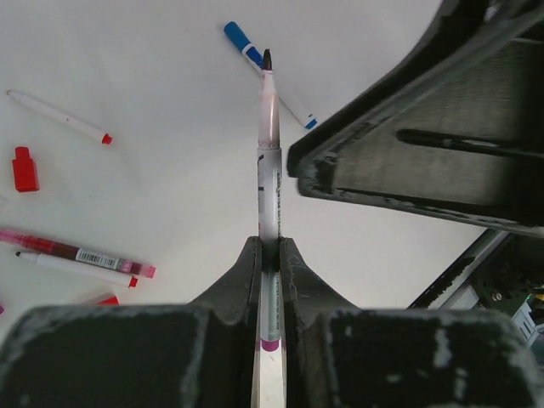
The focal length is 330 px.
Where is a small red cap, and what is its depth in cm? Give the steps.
Location: (25, 174)
Edge pixels: (21, 146), (27, 191)
Span in pixels = sqrt((27 - 21)^2 + (191 - 146)^2) = 45 px
True span: about 3.6 cm
Distance = focal length * true span / span in pixels = 330 * 3.6 / 45 = 26.4 cm
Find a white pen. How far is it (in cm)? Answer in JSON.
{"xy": [269, 152], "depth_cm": 10.6}
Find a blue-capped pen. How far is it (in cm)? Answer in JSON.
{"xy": [233, 31], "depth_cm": 35.6}
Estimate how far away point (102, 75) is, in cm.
29.8
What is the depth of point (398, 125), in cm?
10.2
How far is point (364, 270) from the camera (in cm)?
35.3
